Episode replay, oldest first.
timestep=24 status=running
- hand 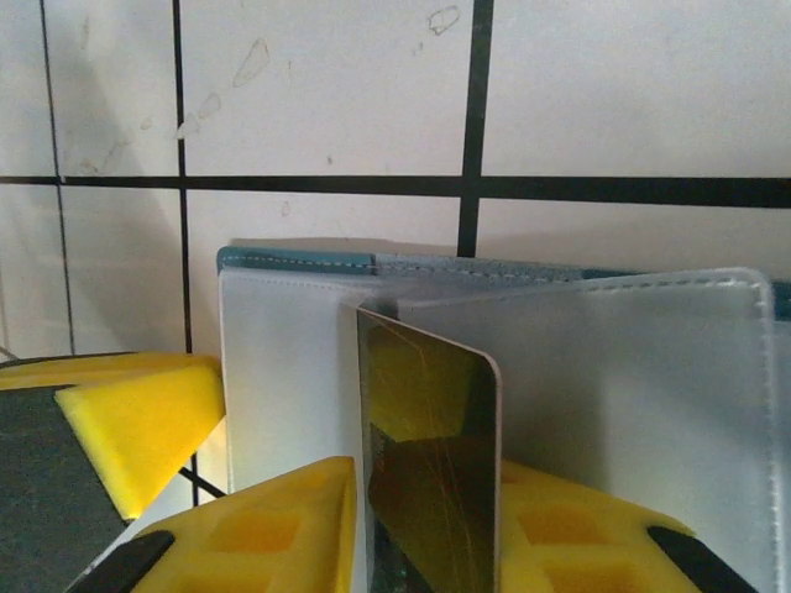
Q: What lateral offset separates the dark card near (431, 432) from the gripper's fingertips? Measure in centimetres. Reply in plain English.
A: Roughly 0.4 centimeters right for the dark card near (431, 432).
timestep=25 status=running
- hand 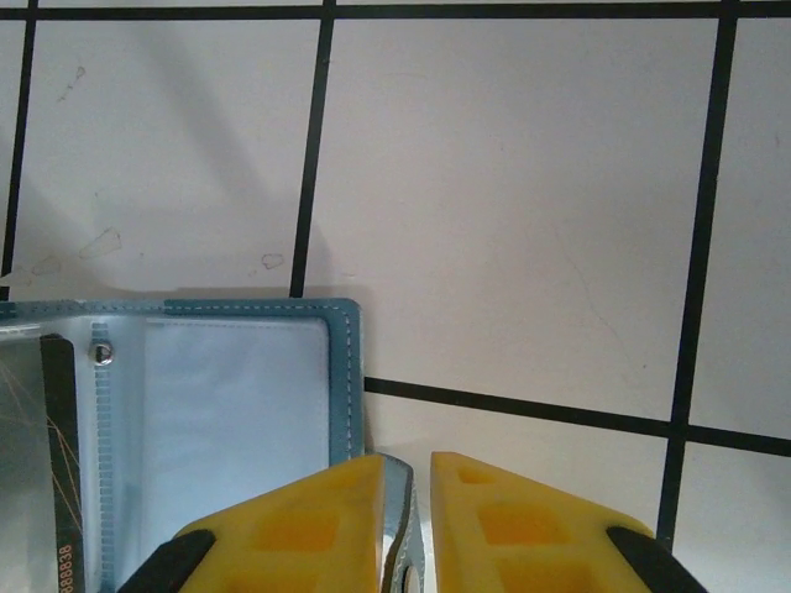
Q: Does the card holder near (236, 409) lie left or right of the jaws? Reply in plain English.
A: Looks like left.
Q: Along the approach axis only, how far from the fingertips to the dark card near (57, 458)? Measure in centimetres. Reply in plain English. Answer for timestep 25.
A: The dark card near (57, 458) is 2.9 centimeters ahead.
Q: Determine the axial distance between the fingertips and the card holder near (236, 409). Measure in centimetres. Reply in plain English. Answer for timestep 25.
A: Roughly 3.6 centimeters.
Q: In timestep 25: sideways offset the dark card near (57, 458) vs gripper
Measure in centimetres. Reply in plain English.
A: 9.3 centimeters left or so.
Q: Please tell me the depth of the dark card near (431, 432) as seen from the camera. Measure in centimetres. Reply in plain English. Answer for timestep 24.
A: Close to 7.5 centimeters.
